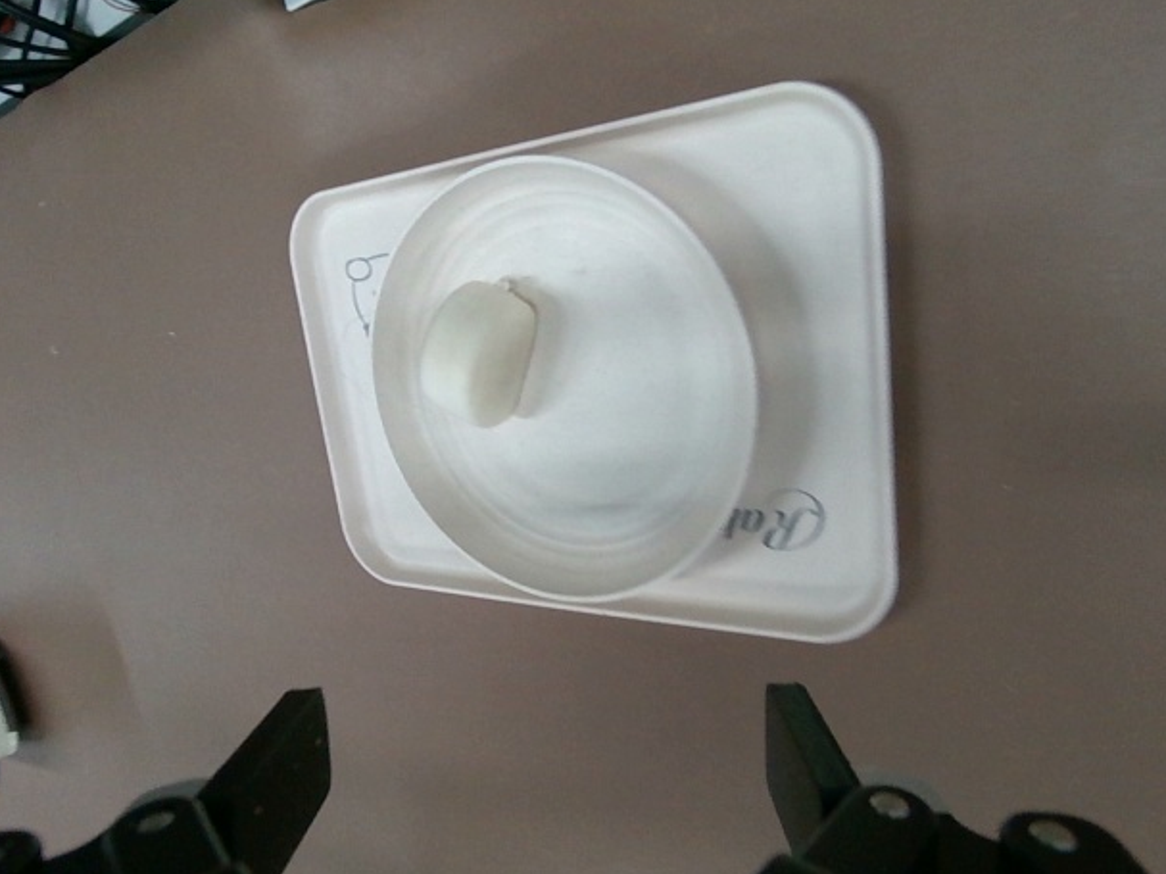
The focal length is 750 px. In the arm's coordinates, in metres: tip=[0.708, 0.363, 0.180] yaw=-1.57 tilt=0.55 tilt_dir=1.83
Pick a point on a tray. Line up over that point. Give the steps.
Tray: pixel (769, 169)
Going straight down, the gripper lands at: (782, 475)
Gap right in the picture: about -0.010 m
Gap up in the picture: about 0.123 m
Picture right, in the arm's axes = (cos(yaw), sin(yaw)) = (cos(-1.57), sin(-1.57)) = (0.001, -1.000)
Picture up, in the arm's axes = (-sin(yaw), cos(yaw)) = (1.000, 0.001)
Move = gap right * picture right + gap up * picture up = -0.010 * (0.001, -1.000) + 0.123 * (1.000, 0.001) = (0.123, 0.010) m
Goal = tip + move = (0.708, 0.363) + (0.123, 0.010) = (0.831, 0.373) m
Length of the move = sqrt(0.123^2 + 0.010^2) = 0.123 m
Lined up to begin with (within 0.02 m)? 0.123 >= 0.02, so no
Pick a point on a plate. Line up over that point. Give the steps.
Plate: pixel (584, 500)
Going straight down, the gripper lands at: (782, 475)
Gap right in the picture: about -0.095 m
Gap up in the picture: about -0.027 m
Picture right, in the arm's axes = (cos(yaw), sin(yaw)) = (cos(-1.57), sin(-1.57)) = (0.001, -1.000)
Picture up, in the arm's axes = (-sin(yaw), cos(yaw)) = (1.000, 0.001)
Move = gap right * picture right + gap up * picture up = -0.095 * (0.001, -1.000) + (-0.027) * (1.000, 0.001) = (-0.027, 0.095) m
Goal = tip + move = (0.708, 0.363) + (-0.027, 0.095) = (0.681, 0.458) m
Length of the move = sqrt((-0.027)^2 + 0.095^2) = 0.099 m
Lined up to begin with (within 0.02 m)? 0.099 >= 0.02, so no
